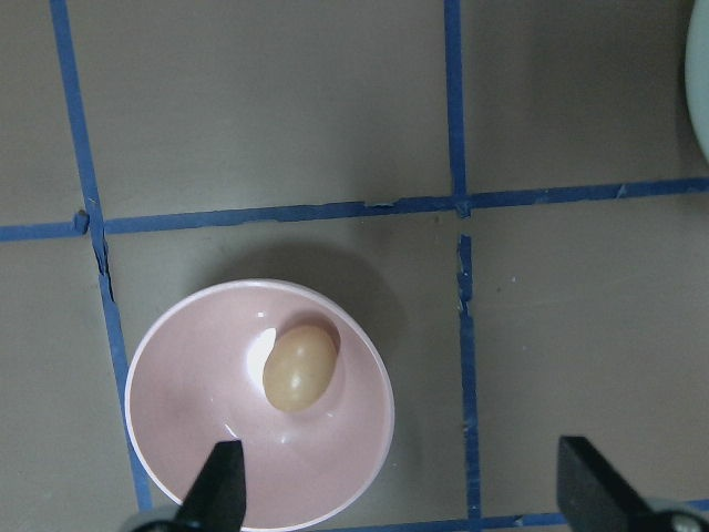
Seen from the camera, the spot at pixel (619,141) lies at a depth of 32.7 cm.
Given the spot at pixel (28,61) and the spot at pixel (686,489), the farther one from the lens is the spot at pixel (686,489).
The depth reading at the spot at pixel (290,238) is 33.8 cm.
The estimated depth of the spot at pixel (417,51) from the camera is 31.5 cm.
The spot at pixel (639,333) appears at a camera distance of 35.3 cm.
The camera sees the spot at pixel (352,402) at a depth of 32.7 cm.
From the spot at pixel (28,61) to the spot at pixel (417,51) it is 23.8 cm.
